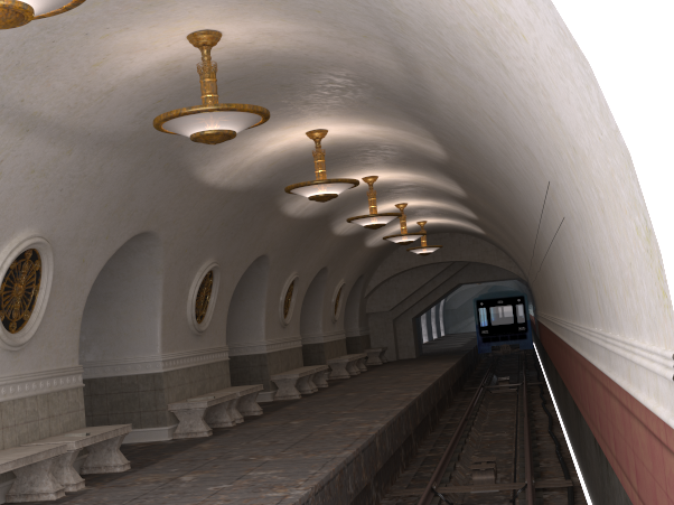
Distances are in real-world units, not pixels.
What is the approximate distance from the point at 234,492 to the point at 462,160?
5.65 m

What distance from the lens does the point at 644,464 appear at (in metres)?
4.68

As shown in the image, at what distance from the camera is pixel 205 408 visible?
14.2 m

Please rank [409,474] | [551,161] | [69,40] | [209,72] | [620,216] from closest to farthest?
[620,216], [551,161], [69,40], [209,72], [409,474]

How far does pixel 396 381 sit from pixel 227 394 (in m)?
8.15

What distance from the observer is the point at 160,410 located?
14.2 meters

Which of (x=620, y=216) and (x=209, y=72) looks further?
(x=209, y=72)

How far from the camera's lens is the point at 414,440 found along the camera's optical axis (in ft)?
59.2

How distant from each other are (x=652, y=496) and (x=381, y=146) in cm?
1044

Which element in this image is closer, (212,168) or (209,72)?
(209,72)

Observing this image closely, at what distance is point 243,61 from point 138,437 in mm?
6821

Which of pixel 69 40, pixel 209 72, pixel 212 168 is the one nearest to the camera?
pixel 69 40

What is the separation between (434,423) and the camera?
2209 cm

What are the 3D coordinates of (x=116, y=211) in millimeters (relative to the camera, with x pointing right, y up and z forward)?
(-2586, 487, 11563)

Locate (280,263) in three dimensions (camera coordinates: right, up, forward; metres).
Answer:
(-1.16, -0.23, 20.20)

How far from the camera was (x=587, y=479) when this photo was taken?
12.7m

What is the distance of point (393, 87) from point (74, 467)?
18.2 ft

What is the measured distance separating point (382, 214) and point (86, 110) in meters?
8.93

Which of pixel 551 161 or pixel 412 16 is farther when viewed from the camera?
pixel 412 16

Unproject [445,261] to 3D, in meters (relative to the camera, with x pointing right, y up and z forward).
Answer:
(3.46, -0.29, 32.09)

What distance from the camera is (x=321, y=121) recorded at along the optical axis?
41.6 feet

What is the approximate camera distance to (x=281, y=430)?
1404 centimetres

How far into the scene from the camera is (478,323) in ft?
132
